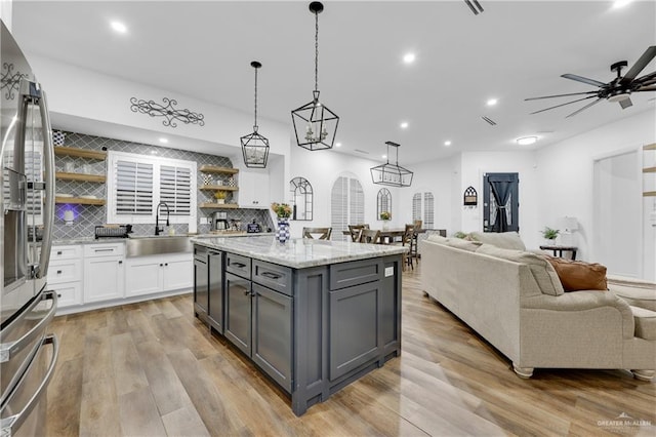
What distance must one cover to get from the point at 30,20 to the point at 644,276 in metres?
8.93

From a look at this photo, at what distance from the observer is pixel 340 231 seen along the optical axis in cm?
770

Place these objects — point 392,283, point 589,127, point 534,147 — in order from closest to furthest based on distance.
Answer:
point 392,283 < point 589,127 < point 534,147

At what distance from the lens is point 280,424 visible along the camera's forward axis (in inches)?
66.2

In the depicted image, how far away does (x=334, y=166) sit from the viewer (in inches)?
301

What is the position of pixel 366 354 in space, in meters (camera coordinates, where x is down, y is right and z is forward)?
(1.08, 0.31, 2.20)

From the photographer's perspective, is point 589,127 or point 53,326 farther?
point 589,127

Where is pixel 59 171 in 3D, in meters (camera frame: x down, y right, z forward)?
(-0.65, -3.75, 3.86)

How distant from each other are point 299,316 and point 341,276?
0.42 metres

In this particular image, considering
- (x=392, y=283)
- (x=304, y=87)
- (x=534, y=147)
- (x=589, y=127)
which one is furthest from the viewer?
(x=534, y=147)

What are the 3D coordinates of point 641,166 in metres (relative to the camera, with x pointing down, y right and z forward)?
(-0.90, 5.46, 4.81)

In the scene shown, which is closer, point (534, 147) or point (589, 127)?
point (589, 127)

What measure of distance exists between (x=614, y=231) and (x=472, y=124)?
11.7 feet

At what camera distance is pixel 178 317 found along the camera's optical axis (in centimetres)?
349

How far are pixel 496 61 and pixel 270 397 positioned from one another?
418cm

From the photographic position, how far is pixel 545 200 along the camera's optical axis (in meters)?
6.94

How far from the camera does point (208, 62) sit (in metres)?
3.33

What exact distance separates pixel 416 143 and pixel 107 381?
6.94 meters

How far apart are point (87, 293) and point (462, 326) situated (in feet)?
15.7

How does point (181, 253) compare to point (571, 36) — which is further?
point (181, 253)

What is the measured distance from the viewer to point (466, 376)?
7.06ft

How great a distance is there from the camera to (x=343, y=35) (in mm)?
2830

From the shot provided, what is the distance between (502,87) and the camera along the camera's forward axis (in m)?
3.96
